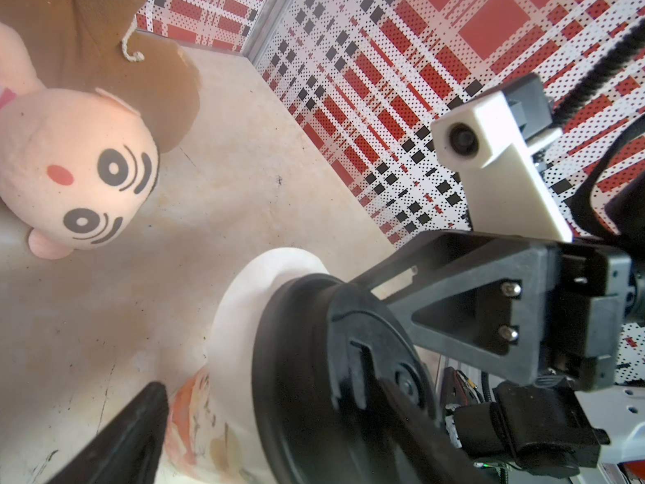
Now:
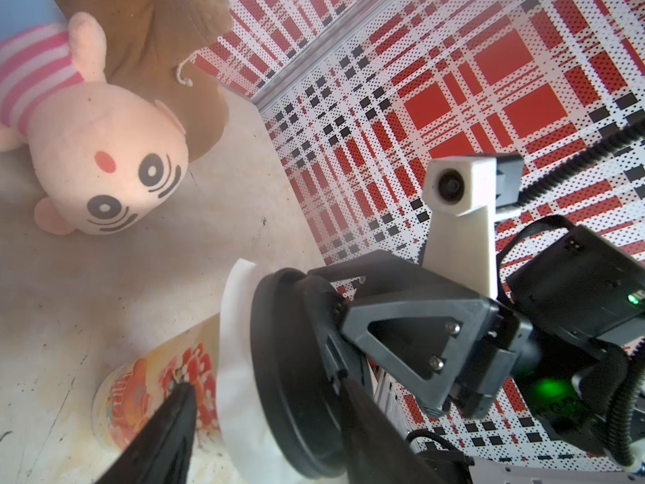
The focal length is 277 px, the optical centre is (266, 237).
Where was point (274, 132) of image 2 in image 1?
[275, 79]
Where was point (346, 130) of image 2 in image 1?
[352, 45]
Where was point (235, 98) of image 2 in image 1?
[220, 58]
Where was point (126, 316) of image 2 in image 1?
[147, 318]
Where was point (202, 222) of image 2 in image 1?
[209, 202]
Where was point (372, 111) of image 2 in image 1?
[378, 10]
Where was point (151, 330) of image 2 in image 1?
[175, 324]
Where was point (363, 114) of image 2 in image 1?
[368, 19]
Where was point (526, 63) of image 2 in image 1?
out of view
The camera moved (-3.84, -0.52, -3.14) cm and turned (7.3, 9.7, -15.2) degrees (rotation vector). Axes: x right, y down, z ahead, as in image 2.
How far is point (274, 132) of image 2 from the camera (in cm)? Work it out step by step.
Match in image 1: (275, 79)
Lens distortion: small, but non-square pixels can throw off triangulation
Estimated depth: about 80.8 cm
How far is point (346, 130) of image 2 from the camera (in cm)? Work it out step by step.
Match in image 1: (352, 45)
Lens distortion: small, but non-square pixels can throw off triangulation
Estimated depth: about 71.0 cm
